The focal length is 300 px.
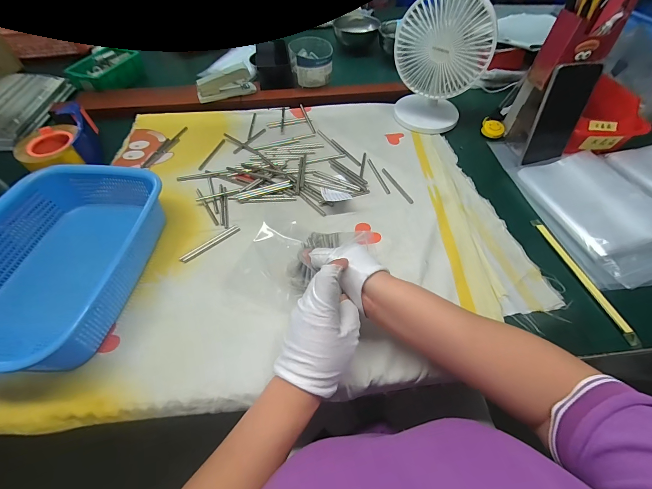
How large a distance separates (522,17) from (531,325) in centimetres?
92.9

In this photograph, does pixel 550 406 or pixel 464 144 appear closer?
pixel 550 406

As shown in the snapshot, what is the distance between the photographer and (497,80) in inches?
27.57

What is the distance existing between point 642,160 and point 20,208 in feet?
3.213

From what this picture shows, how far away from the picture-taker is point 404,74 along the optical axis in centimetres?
56.6

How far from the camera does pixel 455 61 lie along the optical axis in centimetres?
51.0

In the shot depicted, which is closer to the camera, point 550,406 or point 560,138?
point 550,406

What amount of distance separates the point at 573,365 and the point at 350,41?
35.04 inches

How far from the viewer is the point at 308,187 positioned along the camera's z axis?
512 mm

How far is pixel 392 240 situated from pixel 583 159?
38.5cm

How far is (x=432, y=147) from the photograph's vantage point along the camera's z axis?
58.4 cm

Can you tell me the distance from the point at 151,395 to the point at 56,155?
1.445 ft

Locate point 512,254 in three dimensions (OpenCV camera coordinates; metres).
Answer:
(0.274, 0.014, 0.438)

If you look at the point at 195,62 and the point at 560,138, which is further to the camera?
the point at 195,62

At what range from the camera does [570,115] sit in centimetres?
49.7

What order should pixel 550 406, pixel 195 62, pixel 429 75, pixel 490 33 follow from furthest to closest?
pixel 195 62, pixel 429 75, pixel 490 33, pixel 550 406

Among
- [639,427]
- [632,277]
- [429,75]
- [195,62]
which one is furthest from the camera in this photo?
[195,62]

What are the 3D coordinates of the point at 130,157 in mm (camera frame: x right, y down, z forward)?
(-365, -162, 556)

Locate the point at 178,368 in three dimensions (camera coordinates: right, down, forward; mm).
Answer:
(-166, 140, 335)

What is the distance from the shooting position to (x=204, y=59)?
827 mm

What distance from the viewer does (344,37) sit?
815mm

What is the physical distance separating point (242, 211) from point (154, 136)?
0.287 meters

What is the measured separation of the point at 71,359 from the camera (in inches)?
12.85
